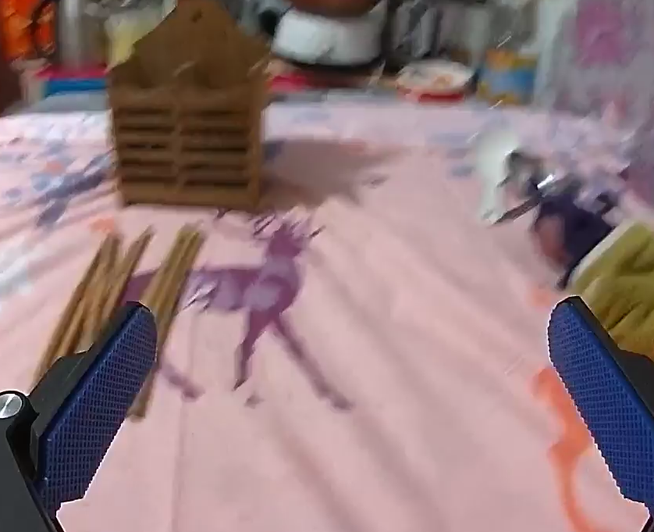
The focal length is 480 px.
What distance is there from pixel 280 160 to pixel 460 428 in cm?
38.1

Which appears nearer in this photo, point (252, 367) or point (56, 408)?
point (56, 408)

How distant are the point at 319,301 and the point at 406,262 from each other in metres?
0.090

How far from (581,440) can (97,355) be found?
25.8 centimetres

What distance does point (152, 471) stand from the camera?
0.692 ft

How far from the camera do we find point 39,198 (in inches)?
17.14

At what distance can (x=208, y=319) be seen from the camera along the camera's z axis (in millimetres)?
312

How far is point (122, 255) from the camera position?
370 mm

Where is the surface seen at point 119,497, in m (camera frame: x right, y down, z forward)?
(-0.097, 0.114, 0.195)

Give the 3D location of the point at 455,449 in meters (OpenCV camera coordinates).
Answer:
(0.065, 0.100, 0.237)

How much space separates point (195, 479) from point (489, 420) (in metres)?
0.159

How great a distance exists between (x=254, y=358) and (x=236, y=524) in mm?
111

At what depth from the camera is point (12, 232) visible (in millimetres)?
374

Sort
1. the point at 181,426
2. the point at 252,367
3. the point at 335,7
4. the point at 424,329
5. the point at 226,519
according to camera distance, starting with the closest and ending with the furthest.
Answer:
the point at 226,519
the point at 181,426
the point at 252,367
the point at 424,329
the point at 335,7

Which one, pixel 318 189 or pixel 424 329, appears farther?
pixel 318 189

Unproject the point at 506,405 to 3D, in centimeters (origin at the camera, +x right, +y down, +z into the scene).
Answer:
(10.3, 8.6, 26.2)

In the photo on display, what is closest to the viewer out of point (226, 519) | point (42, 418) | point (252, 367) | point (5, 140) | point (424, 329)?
point (42, 418)

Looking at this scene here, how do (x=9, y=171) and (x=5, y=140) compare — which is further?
(x=5, y=140)

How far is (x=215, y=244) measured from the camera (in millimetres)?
390

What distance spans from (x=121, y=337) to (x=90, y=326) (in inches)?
9.17

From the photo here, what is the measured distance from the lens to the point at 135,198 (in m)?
0.430

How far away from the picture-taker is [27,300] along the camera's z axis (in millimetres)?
306

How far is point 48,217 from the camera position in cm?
40.6
